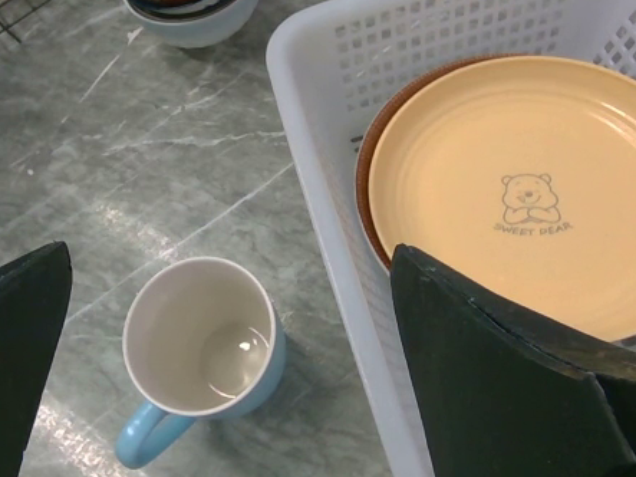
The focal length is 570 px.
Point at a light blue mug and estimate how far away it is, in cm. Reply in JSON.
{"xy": [203, 335], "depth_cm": 36.8}
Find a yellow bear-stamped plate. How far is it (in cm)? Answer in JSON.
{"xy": [541, 173], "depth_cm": 36.7}
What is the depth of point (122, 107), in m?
0.500
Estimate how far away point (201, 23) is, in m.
0.443
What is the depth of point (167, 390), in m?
0.308
